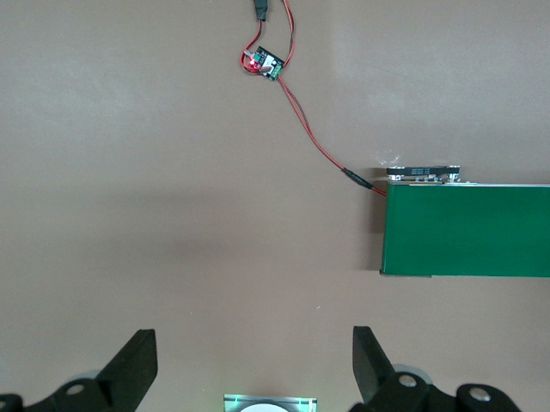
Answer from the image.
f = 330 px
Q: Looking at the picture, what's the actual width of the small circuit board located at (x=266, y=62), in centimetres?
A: 3.4 centimetres
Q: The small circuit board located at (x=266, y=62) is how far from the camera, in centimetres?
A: 53.3 centimetres
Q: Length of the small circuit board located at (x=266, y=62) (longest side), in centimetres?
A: 4.8 centimetres
